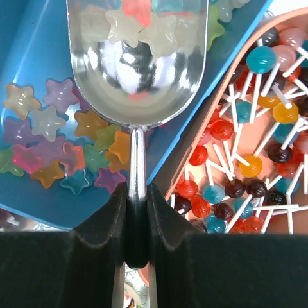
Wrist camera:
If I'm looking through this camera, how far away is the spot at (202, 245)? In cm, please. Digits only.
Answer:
3.4
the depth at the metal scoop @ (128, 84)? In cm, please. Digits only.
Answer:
12.2
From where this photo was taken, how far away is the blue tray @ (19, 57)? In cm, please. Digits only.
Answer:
14.6
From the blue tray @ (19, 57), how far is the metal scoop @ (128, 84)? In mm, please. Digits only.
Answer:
75
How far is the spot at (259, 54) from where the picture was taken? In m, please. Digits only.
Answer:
0.139
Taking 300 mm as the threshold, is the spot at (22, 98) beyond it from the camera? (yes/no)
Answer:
no
